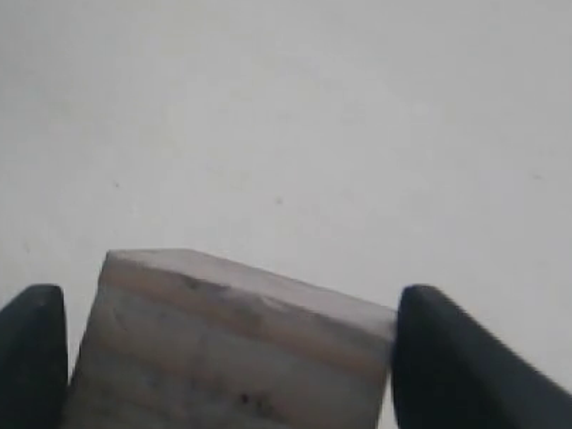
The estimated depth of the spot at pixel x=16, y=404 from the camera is 94 millimeters.
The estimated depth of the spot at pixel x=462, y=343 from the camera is 100 millimeters.
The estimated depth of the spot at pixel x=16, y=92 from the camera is 326 millimeters.
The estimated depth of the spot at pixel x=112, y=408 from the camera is 110 millimeters.
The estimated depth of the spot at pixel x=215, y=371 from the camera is 108 millimeters.
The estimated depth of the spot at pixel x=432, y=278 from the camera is 292 millimeters.
